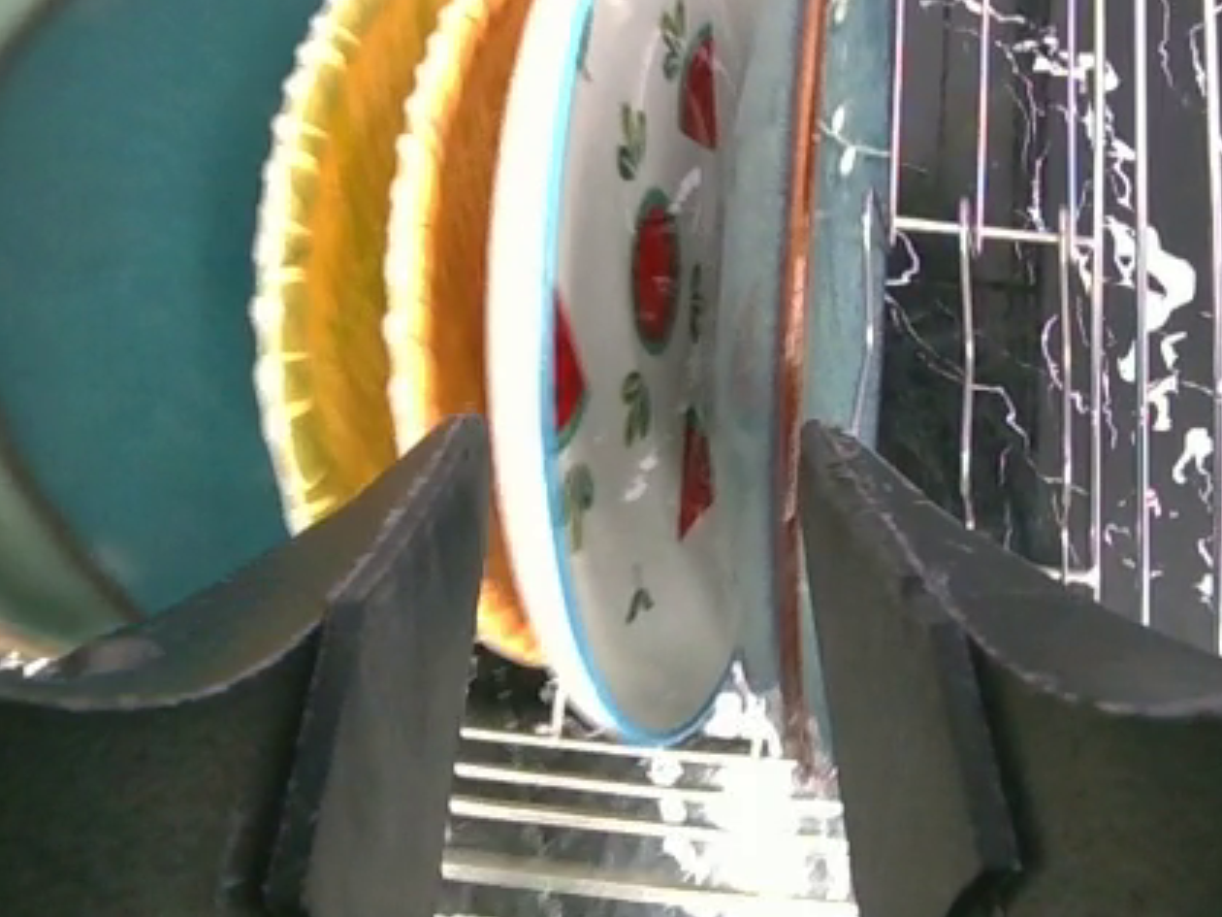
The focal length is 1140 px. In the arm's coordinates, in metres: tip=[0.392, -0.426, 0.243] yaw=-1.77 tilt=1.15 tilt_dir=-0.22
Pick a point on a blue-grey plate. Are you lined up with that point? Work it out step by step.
Blue-grey plate: at (91, 196)
Spot straight below the gripper: (620, 563)
Error right in the picture ≈ -0.105 m
Error up in the picture ≈ 0.055 m
Picture right, in the arm's axes = (cos(yaw), sin(yaw)) = (cos(-1.77), sin(-1.77)) = (-0.198, -0.980)
Picture up, in the arm's axes = (-sin(yaw), cos(yaw)) = (0.980, -0.198)
Move = error right × picture right + error up × picture up = -0.105 × (-0.198, -0.980) + 0.055 × (0.980, -0.198) = (0.075, 0.092) m
Target = tip + move = (0.392, -0.426) + (0.075, 0.092) = (0.467, -0.334) m
Distance to move = √(0.075² + 0.092²) = 0.119 m
Lined up (within 0.02 m)? 0.119 ≥ 0.02, so no
